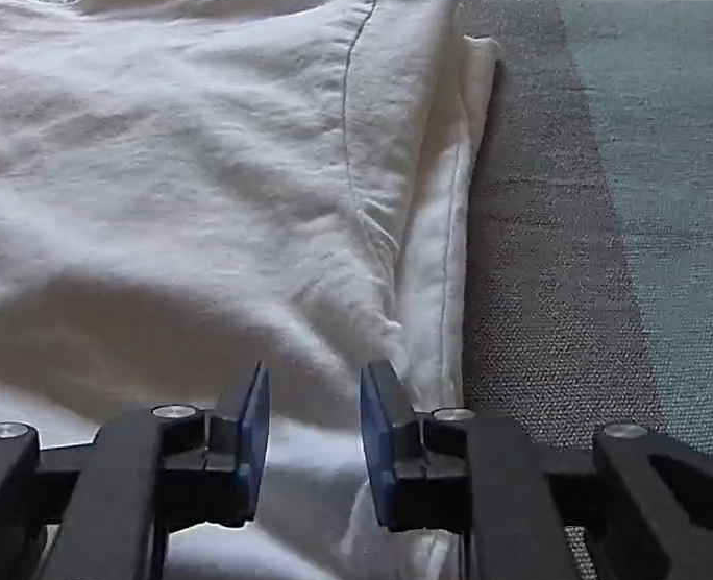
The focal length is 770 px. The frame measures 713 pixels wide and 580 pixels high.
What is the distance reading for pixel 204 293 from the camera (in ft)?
0.683

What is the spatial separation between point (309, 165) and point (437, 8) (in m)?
0.086

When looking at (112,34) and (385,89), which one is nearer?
(385,89)

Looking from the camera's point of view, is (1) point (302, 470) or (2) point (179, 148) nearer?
(1) point (302, 470)

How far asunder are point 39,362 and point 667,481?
17.0cm

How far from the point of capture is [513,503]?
76 millimetres

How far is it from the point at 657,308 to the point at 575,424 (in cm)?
4.7

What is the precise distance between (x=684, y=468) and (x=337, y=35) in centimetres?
23.2

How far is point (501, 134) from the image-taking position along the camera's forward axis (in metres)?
0.272

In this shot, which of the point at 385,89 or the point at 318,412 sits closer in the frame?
the point at 318,412

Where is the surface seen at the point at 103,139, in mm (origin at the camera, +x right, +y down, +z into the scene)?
(-86, -51, 253)

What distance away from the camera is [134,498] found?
0.076 metres

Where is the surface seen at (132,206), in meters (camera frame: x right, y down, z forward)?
(-0.068, -0.025, 0.230)

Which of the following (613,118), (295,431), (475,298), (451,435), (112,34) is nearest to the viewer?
(451,435)

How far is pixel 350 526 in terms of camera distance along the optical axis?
0.152 meters

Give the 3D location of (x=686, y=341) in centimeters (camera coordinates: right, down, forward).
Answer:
(9.5, 1.7, 21.0)

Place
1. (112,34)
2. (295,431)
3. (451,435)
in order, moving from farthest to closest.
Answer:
(112,34) → (295,431) → (451,435)

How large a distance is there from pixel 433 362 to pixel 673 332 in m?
0.076

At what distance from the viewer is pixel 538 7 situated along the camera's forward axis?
322mm

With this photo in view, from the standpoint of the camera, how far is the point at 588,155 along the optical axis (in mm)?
261

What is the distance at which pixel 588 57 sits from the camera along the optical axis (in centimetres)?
29.7

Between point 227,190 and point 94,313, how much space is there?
57 mm

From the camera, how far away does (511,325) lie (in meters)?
0.220
